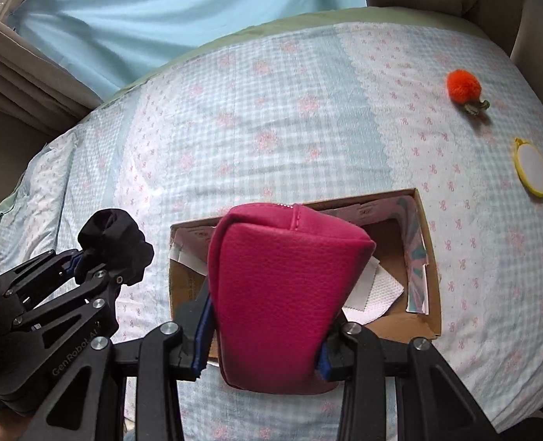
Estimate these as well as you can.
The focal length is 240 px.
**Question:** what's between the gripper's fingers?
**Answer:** a bright crimson, bulky object, though it's hard to tell exactly what it is.

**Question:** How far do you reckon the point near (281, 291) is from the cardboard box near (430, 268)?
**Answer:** Going straight from the point near (281, 291) to the cardboard box near (430, 268) covers 21.0 cm.

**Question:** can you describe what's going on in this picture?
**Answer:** a black robot gripper is above a bed or similar surface covered with a pale patterned cloth, with an open cardboard box and a bright crimson object in front of it. a fuzzy orange-red item and a round thing with a yellow edge are off to the right. another black mechanical arm reaches in from the left.

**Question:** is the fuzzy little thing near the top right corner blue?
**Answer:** no, it's a bright orange-red color.

